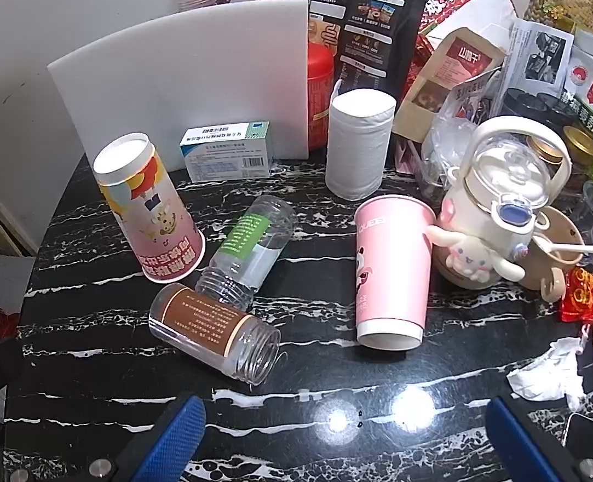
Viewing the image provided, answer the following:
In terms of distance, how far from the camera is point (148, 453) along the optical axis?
0.234 ft

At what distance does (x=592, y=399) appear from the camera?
24.5cm

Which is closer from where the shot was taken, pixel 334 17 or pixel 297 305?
pixel 297 305

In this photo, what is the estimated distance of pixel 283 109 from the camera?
1.432 feet

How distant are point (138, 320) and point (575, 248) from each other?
0.52m

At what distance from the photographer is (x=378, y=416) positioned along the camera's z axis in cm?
27.7

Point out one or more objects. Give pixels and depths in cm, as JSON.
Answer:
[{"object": "tissue roll", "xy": [361, 142], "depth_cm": 37.5}, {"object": "pink panda cup", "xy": [391, 274], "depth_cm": 29.4}, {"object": "balloon-print paper cup", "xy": [150, 213], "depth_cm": 31.5}, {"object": "small box", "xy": [229, 150], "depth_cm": 44.7}, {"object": "cream kettle", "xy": [506, 202], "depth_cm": 23.9}]

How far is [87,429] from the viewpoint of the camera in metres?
0.28

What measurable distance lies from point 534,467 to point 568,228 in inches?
15.15

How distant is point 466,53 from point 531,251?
26.3cm

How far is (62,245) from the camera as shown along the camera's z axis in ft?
1.48

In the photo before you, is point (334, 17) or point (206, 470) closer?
point (206, 470)

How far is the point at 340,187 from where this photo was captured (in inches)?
17.45

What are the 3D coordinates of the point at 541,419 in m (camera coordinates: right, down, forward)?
(0.256, 0.181, 0.247)

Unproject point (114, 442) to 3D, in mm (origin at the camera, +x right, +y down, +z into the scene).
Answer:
(-204, 199, 272)

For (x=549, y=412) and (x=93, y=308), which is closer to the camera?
(x=549, y=412)

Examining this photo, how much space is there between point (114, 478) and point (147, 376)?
0.968 ft

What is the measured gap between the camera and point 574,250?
29.2 centimetres
